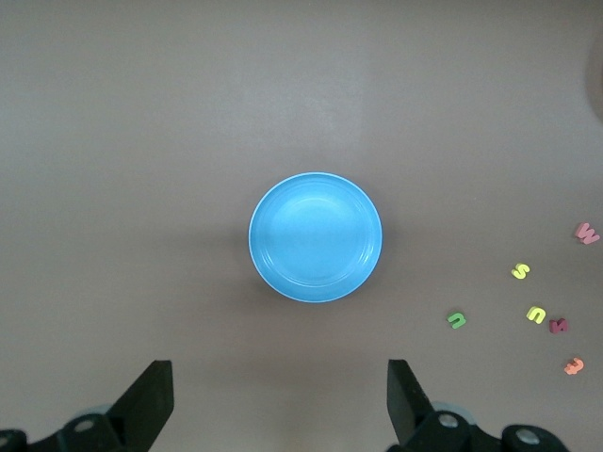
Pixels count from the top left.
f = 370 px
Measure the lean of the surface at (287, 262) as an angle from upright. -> 86°.
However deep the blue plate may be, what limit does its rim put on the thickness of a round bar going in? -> 185 millimeters.
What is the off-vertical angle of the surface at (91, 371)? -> 90°.
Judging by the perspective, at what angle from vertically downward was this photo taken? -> 10°.
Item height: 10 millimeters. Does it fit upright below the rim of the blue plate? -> Yep.
